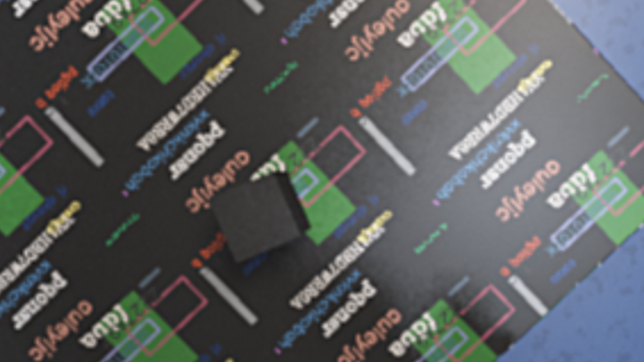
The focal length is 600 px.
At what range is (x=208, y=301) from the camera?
0.21 meters

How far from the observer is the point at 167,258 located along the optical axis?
20.8 centimetres

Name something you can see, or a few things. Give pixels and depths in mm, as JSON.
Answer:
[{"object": "box", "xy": [205, 83], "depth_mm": 204}, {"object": "block", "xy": [260, 215], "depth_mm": 181}]

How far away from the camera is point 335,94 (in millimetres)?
197

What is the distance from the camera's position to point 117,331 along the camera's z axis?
21.1 centimetres

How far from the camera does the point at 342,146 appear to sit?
19.8 centimetres

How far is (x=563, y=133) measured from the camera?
18.6 cm
